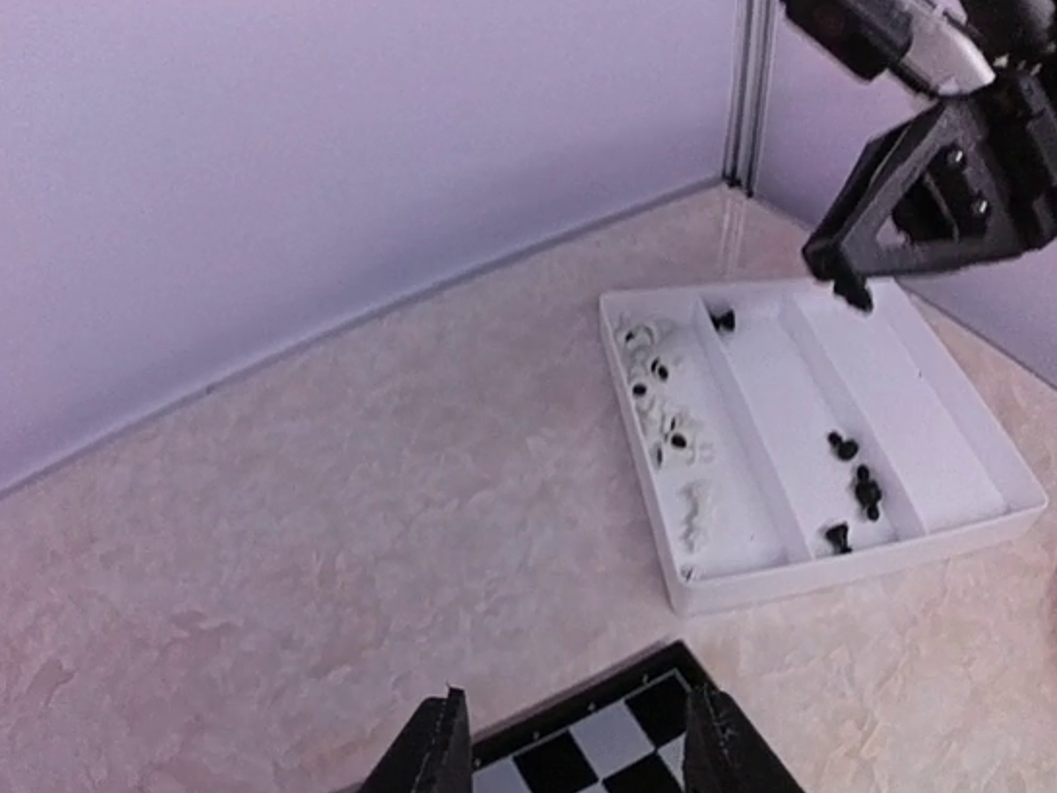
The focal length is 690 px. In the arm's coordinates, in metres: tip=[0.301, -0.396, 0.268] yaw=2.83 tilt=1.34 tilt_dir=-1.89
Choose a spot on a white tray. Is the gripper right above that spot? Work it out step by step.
White tray: pixel (743, 501)
Where the gripper would land: below the image
Gap right in the image: about 0.111 m
Gap up in the image: about 0.244 m
Image right, in the arm's axes = (cos(yaw), sin(yaw)) = (cos(2.83), sin(2.83)) = (-0.952, 0.307)
Image up, in the arm's axes = (-sin(yaw), cos(yaw)) = (-0.307, -0.952)
Move = gap right * image right + gap up * image up = 0.111 * (-0.952, 0.307) + 0.244 * (-0.307, -0.952) = (-0.181, -0.198) m
Target = tip + move = (0.301, -0.396) + (-0.181, -0.198) = (0.120, -0.594) m
Length of the move = sqrt((-0.181)^2 + (-0.198)^2) = 0.268 m
Lined up (within 0.02 m)? 0.268 >= 0.02, so no
